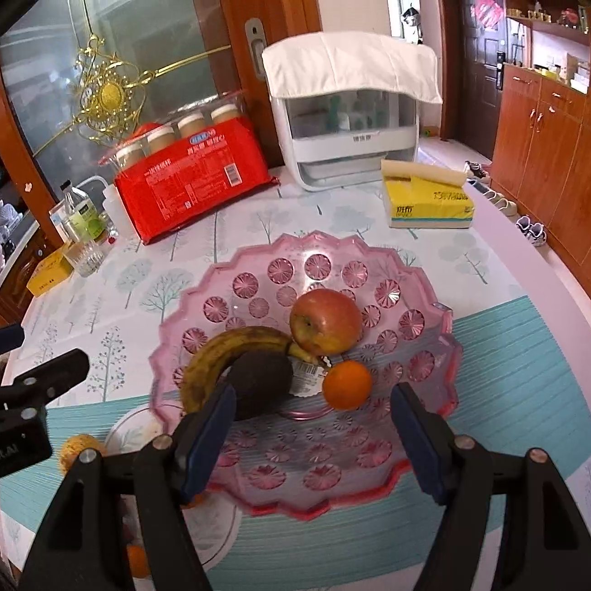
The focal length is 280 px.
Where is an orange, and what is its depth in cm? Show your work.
Position in the image: (347, 384)
Edge pixels: (322, 385), (372, 385)
Apparent span = 372 - 322 = 50 px
True span ~ 4.3 cm
Depth = focal length * true span / apparent span = 280 * 4.3 / 50 = 24.1 cm
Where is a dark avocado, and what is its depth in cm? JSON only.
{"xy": [262, 382], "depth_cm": 22.6}
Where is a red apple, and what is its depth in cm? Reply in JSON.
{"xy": [324, 328], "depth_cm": 24.7}
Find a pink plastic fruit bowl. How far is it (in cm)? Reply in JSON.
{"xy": [239, 281], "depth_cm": 30.6}
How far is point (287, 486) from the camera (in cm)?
17.2
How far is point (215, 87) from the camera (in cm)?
45.0
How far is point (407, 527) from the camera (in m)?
0.18
